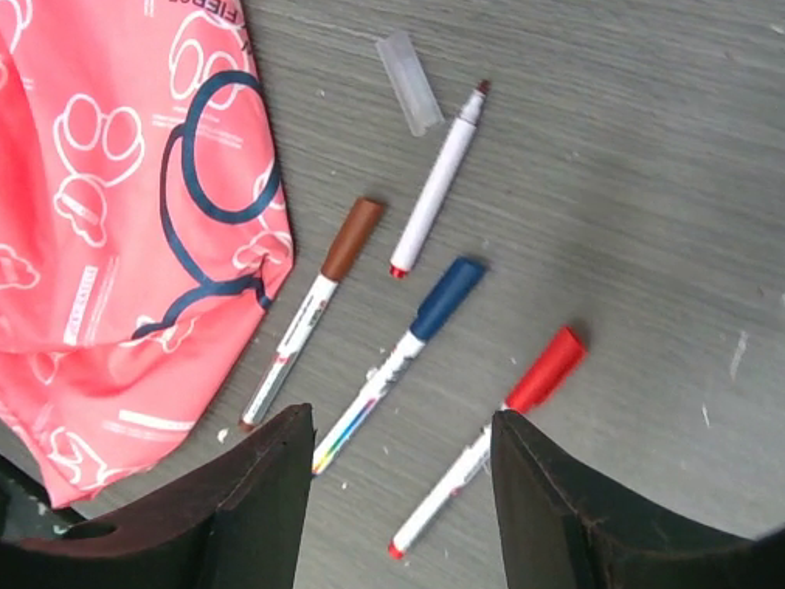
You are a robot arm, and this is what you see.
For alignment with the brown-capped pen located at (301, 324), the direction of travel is left.
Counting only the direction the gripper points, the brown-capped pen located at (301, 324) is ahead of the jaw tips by 0.112 m.
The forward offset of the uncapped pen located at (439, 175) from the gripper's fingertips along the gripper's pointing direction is 0.133 m.
